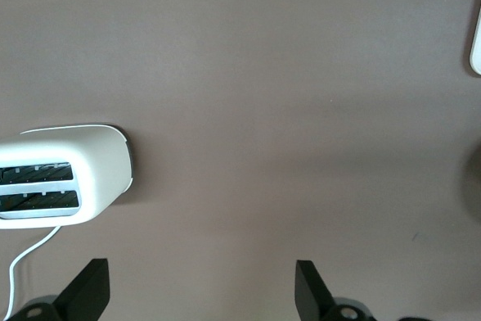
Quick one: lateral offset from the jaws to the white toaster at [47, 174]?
left: 26.5 centimetres
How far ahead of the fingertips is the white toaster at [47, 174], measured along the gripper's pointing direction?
33.4 centimetres
